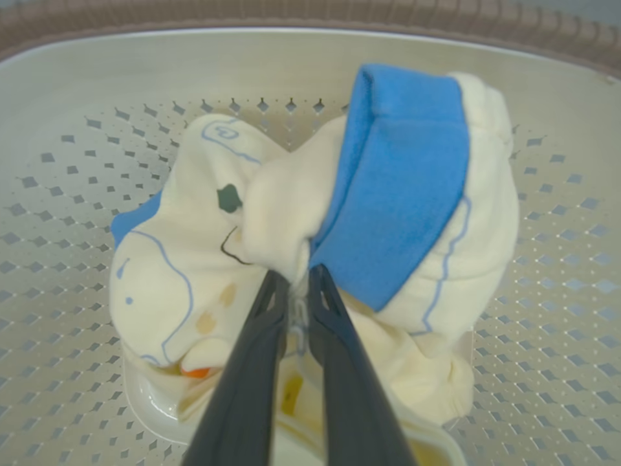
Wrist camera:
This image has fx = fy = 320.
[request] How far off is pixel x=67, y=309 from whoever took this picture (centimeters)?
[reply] 19 centimeters.
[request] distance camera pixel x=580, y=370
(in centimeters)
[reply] 14 centimeters.
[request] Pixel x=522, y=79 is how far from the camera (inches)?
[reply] 4 inches.
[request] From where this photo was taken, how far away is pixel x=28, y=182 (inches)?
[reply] 6 inches.
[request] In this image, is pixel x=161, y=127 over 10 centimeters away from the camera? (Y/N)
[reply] Y.
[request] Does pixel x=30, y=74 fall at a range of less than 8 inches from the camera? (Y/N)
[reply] Y.
